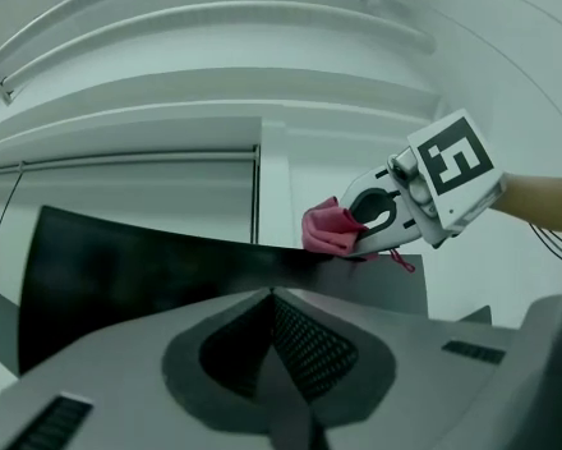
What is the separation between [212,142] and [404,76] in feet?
3.29

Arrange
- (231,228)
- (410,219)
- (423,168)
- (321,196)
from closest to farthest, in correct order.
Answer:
(423,168) < (410,219) < (321,196) < (231,228)

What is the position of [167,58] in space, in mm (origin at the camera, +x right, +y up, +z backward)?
(-522, 754, -601)

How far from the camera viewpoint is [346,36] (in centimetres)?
65.1

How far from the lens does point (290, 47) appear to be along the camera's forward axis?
0.68m

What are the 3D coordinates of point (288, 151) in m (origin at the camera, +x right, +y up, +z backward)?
(0.026, 0.249, -0.624)

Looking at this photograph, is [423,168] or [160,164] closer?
[423,168]

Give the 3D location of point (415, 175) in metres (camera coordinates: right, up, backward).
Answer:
(0.160, 0.053, -0.199)

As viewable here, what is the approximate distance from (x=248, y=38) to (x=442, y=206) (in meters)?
1.03

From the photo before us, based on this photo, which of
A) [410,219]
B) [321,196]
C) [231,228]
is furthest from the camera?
[231,228]

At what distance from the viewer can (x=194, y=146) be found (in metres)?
0.74

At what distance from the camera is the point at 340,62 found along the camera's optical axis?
0.68m

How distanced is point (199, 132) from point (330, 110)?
553 millimetres

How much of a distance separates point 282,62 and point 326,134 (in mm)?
380

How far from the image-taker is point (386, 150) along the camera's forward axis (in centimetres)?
67.0

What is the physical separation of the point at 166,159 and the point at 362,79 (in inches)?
37.24

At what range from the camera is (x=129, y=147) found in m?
0.70

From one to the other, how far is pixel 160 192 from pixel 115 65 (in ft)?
2.45

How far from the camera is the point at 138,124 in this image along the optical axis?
599 mm

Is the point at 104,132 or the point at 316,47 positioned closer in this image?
the point at 104,132

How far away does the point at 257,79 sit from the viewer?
0.66 meters

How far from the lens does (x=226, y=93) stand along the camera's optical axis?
27.42 inches

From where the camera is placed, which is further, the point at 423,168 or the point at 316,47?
the point at 316,47
